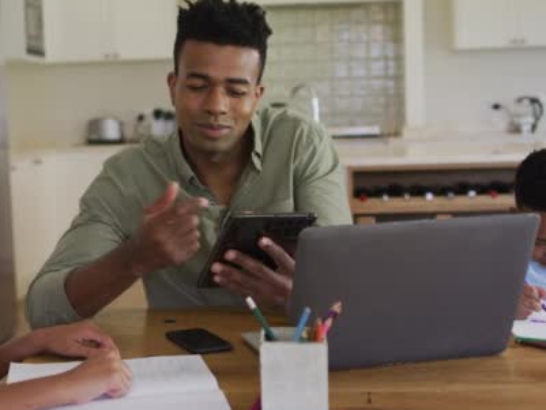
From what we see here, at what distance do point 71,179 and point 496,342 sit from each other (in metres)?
3.95

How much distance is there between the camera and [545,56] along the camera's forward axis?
5848 millimetres

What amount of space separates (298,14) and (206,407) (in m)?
4.94

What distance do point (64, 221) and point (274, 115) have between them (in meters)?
3.17

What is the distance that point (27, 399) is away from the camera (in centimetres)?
102

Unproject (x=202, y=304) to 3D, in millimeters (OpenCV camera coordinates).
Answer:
(-146, 206, 1785)

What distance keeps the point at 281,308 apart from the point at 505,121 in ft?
15.4

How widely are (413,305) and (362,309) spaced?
7 centimetres

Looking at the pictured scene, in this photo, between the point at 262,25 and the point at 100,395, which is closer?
the point at 100,395

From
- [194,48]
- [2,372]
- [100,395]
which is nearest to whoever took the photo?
[100,395]

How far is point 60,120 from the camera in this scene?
228 inches

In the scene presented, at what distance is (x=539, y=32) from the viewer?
5.53 meters

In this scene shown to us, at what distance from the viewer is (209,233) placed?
71.1 inches

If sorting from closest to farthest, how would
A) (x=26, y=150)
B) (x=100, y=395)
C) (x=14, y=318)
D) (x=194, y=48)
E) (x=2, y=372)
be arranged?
1. (x=100, y=395)
2. (x=2, y=372)
3. (x=194, y=48)
4. (x=14, y=318)
5. (x=26, y=150)

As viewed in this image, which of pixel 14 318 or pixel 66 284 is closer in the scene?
pixel 66 284

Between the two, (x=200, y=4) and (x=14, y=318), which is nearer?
(x=200, y=4)

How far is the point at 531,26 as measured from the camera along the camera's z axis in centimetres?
553

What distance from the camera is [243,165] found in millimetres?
1890

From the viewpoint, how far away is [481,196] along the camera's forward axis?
11.2ft

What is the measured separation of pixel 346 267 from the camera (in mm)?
1107

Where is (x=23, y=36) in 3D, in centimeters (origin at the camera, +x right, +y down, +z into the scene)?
(-142, -96, 486)

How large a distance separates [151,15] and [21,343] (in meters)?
4.24

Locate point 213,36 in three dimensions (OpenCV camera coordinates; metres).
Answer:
(-0.12, -0.35, 1.77)
